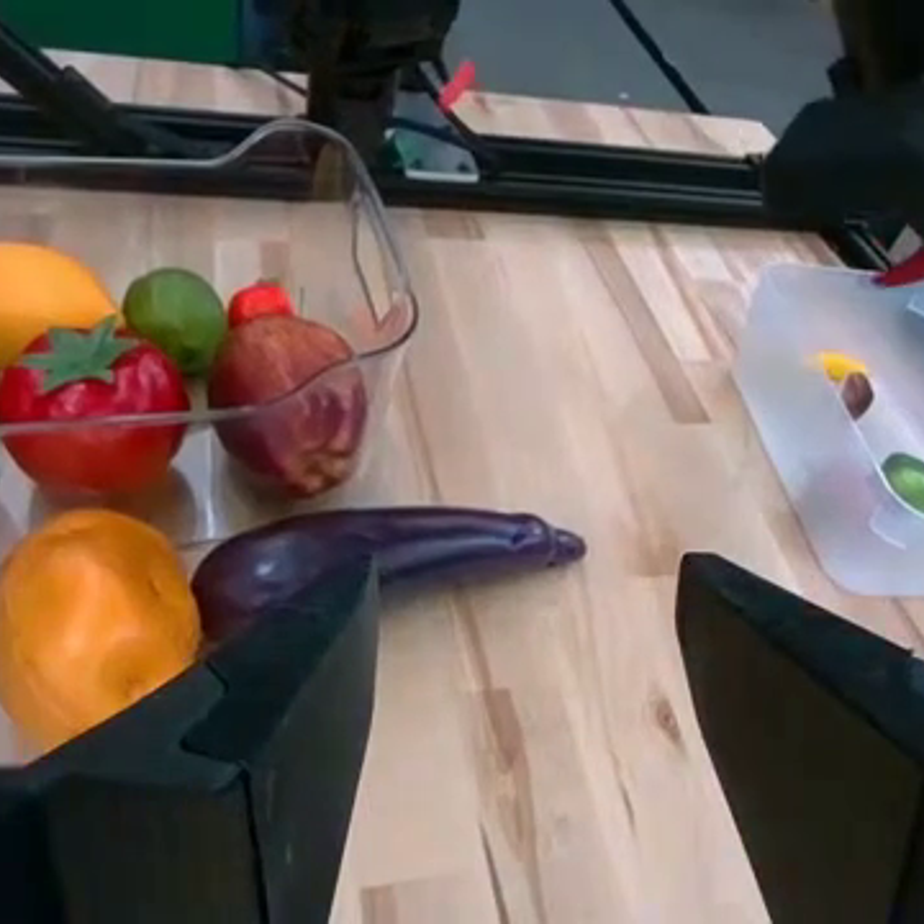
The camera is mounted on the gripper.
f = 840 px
If the yellow pepper at (96, 617) gets picked up only if it is not closer to the camera than the green fruit at (170, 306), does the yellow pepper at (96, 617) get picked up?
no
If two balls were rolled at equal speed straight from the camera, one to the yellow pepper at (96, 617) and one to the green fruit at (170, 306), which object would be hit later, the yellow pepper at (96, 617) or the green fruit at (170, 306)?
the green fruit
With the camera's leftward direction counted as positive, is the sideways correction the gripper needs to line up with the green fruit at (170, 306) positive or negative?
positive
